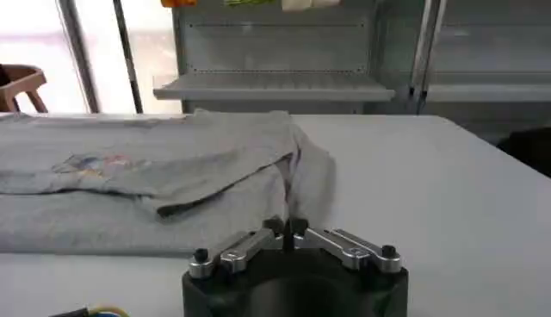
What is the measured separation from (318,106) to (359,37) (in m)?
0.36

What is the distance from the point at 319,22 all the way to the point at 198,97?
2.175ft

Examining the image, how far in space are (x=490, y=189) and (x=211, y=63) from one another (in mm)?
1299

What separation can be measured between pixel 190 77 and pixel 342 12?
2.434ft

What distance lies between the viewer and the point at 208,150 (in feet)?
1.26

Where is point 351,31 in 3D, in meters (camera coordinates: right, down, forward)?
(0.341, -0.603, 1.286)

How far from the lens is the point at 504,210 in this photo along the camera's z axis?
0.27 metres

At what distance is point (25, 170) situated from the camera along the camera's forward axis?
1.032ft

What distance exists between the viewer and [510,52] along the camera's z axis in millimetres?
1309

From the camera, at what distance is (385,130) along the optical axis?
45.6cm

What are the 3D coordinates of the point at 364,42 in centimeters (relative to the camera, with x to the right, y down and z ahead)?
(40.7, -55.9, 130.5)

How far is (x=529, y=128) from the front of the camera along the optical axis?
1.43 m

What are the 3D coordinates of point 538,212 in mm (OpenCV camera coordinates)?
(247, 47, 262)

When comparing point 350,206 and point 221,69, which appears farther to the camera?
point 221,69

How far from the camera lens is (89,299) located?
0.610 feet

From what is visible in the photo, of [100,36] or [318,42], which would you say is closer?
[318,42]

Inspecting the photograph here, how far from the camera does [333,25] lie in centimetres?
127.6

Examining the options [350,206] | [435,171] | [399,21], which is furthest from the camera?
[399,21]

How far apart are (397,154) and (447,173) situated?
64mm

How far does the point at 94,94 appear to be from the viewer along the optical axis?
5.578 feet

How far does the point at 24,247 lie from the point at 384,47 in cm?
132.5

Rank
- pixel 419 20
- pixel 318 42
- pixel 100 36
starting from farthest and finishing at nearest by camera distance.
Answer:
pixel 100 36
pixel 318 42
pixel 419 20

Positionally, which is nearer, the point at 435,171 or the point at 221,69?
the point at 435,171
